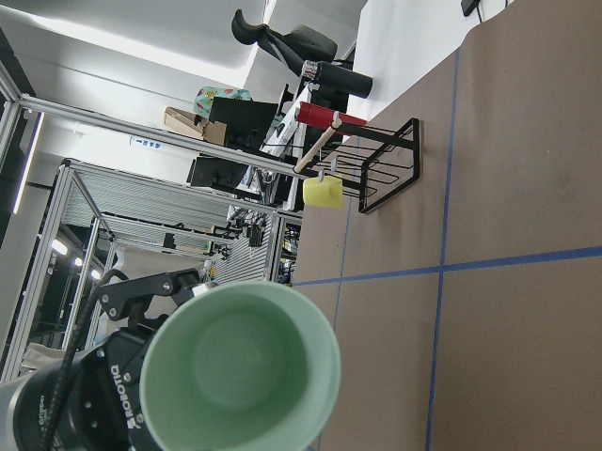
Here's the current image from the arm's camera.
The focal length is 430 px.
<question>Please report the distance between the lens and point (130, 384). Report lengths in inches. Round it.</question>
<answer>That's 11 in.</answer>
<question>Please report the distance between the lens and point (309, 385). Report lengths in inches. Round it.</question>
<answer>That's 8 in.</answer>
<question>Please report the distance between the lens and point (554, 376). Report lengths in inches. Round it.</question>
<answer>That's 18 in.</answer>
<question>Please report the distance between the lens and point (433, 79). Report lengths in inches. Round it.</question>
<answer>That's 33 in.</answer>
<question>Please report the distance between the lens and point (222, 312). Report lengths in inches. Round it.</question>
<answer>That's 9 in.</answer>
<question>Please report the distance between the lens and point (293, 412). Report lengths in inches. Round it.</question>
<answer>That's 8 in.</answer>
